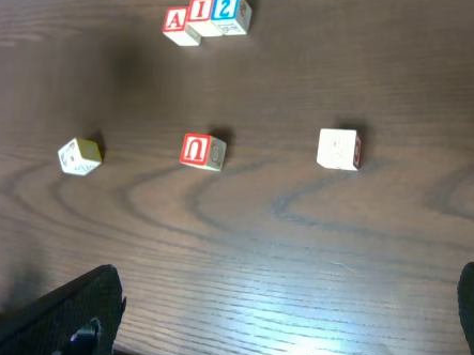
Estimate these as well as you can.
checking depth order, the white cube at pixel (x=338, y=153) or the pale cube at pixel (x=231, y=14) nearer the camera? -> white cube
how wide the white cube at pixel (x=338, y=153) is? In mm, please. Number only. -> 35
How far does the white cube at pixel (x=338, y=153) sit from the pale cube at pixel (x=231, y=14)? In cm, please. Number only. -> 18.3
